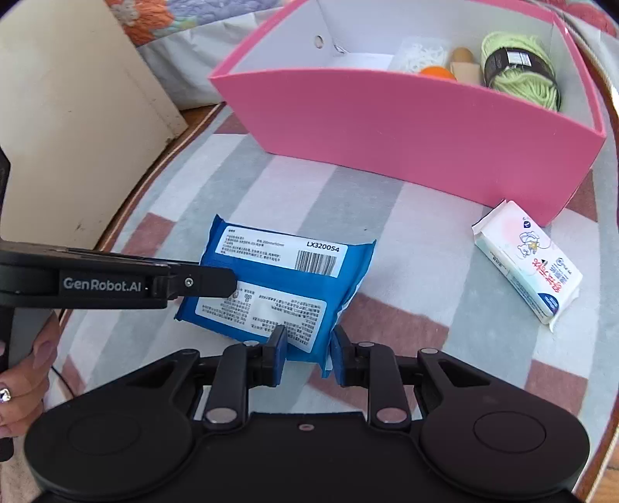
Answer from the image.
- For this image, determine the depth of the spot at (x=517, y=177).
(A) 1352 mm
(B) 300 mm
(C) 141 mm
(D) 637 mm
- C
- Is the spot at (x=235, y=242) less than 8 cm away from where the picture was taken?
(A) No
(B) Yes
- A
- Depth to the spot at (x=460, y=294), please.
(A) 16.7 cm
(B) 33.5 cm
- A
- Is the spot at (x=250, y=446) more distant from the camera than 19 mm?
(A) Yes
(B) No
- A
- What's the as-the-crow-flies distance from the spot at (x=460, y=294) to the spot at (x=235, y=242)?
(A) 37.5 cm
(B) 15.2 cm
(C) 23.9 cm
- B
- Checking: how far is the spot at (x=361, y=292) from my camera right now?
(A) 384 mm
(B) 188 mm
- B
